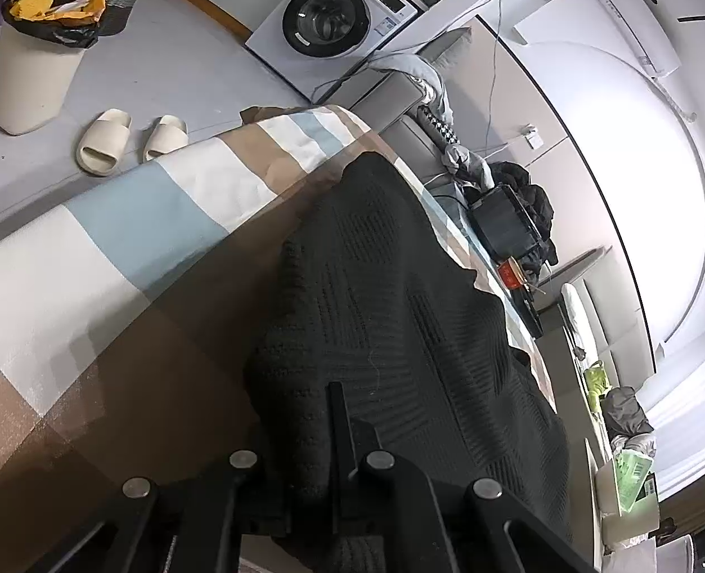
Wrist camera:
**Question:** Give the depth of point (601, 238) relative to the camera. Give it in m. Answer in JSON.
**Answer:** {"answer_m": 2.723}

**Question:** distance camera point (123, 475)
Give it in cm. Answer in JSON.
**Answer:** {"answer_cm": 9.1}

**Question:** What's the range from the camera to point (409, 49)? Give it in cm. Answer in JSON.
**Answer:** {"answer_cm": 174.0}

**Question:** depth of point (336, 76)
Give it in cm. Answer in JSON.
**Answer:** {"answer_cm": 187.3}

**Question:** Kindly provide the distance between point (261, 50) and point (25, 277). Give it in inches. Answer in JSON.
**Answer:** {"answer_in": 93.7}

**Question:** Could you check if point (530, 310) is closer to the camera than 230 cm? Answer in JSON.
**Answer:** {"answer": true}

